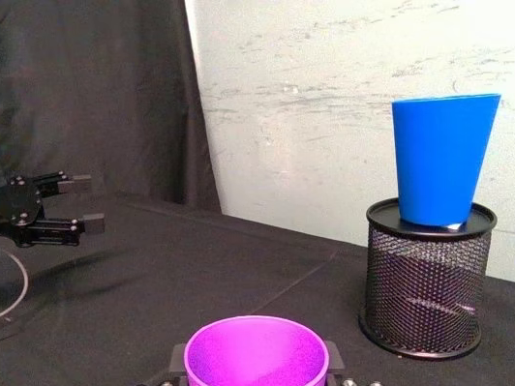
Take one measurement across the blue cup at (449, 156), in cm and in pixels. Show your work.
Actual size ≈ 8.4 cm
Edges: (445, 96), (454, 224)
Size in the image = sqrt((454 - 445)^2 + (224 - 96)^2) = 128 px
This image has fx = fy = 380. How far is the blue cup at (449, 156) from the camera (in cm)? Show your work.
Distance from the camera = focal length * actual size / size in the image = 380 * 8.4 / 128 = 24.9 cm
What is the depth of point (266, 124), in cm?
88.1
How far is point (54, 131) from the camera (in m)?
0.784
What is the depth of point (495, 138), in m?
0.558
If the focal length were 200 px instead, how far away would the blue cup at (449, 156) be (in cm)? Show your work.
Distance from the camera = focal length * actual size / size in the image = 200 * 8.4 / 128 = 13.1 cm
